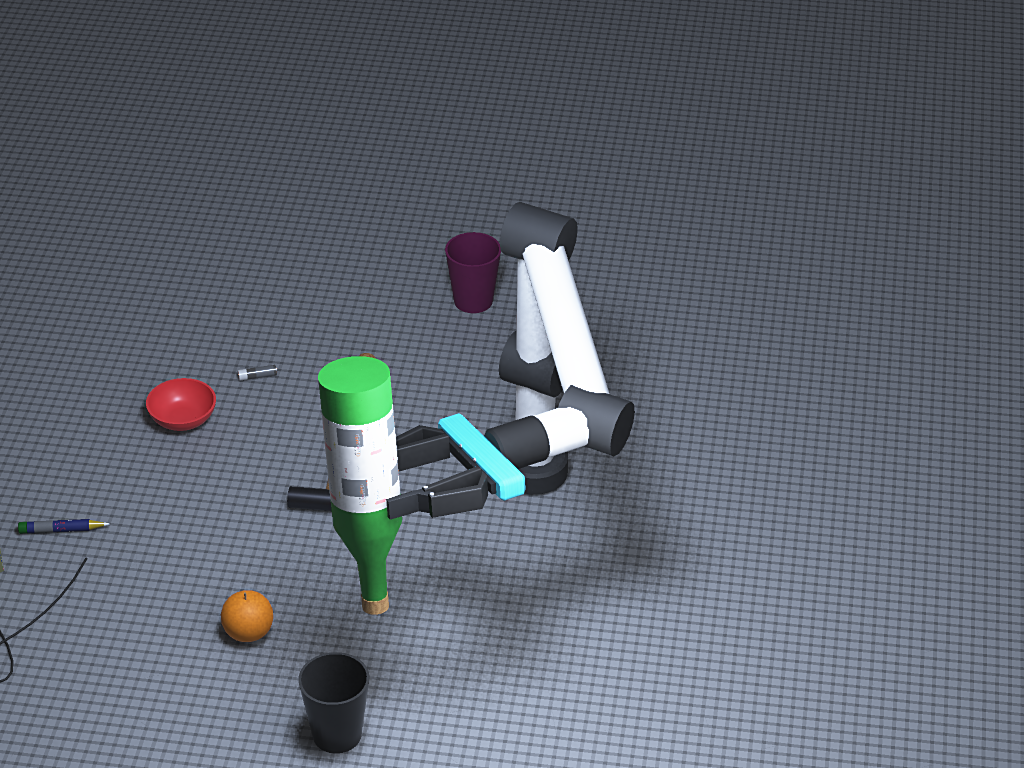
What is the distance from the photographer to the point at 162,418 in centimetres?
333.0

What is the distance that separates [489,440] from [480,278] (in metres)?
0.639

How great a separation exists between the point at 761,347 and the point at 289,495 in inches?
27.13

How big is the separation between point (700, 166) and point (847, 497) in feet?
2.358

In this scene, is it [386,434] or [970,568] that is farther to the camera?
[970,568]

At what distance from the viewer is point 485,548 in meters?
3.160

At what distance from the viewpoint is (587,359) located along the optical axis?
2.912 meters

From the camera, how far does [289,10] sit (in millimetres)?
4077

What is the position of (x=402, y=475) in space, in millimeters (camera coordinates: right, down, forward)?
(-138, 116, 3259)

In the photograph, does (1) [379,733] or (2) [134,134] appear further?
(2) [134,134]

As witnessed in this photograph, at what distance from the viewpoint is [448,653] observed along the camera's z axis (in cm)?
302.7

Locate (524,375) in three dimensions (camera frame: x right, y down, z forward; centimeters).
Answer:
(1.5, -1.0, 311.9)

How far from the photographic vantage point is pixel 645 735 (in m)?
2.932

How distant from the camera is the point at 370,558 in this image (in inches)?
110.57

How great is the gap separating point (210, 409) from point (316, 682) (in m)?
0.529

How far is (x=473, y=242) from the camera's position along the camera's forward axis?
3.501 m

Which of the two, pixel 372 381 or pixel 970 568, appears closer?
pixel 372 381

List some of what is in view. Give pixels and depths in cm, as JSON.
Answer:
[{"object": "bowl", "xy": [181, 403], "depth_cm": 335.4}, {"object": "marker", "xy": [59, 526], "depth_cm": 316.8}]
